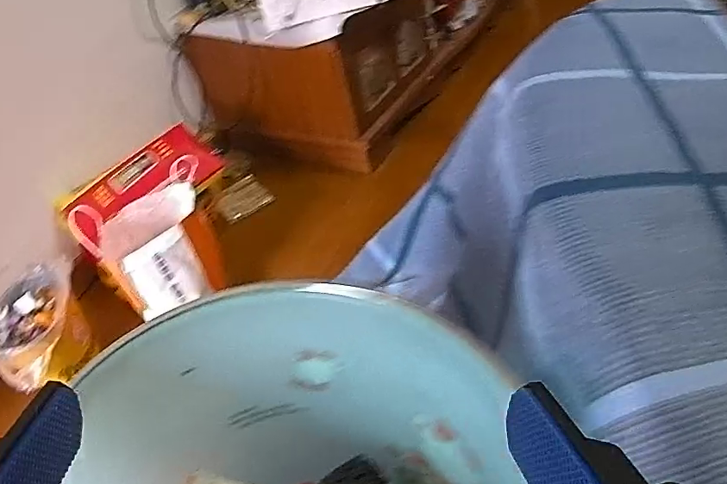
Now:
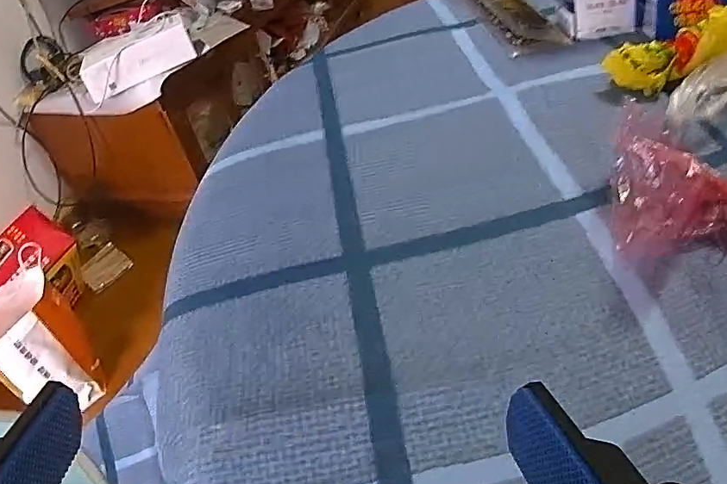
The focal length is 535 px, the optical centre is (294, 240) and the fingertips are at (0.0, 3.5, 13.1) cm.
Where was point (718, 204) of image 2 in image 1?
out of view
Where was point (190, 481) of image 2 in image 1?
[604, 348]
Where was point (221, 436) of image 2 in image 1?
[634, 305]
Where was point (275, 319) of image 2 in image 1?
[649, 212]
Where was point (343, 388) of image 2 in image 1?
[725, 274]
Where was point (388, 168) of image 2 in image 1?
[695, 112]
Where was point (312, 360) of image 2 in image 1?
[693, 249]
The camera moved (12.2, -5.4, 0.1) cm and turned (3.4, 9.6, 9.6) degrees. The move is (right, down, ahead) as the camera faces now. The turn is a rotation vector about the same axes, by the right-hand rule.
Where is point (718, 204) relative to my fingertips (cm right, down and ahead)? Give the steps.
In image 1: out of view, so can't triangulate
Depth by eye ≈ 16.1 cm
Right of the camera ≈ 16.7 cm
Down from the camera ≈ -1.4 cm
From the fingertips = (right, down, depth) - fingertips = (16.7, -1.4, 16.1) - (0.0, 3.5, 13.1) = (16.7, -4.9, 3.0) cm
Between the fingers? no
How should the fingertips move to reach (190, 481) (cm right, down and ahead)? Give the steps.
In image 1: (604, 348)
Lens distortion: too large to triangulate
Depth by eye ≈ 16.9 cm
Right of the camera ≈ -3.6 cm
Down from the camera ≈ 8.4 cm
From the fingertips = (right, down, depth) - fingertips = (-3.6, 8.4, 16.9) - (0.0, 3.5, 13.1) = (-3.6, 4.9, 3.8) cm
Between the fingers? no
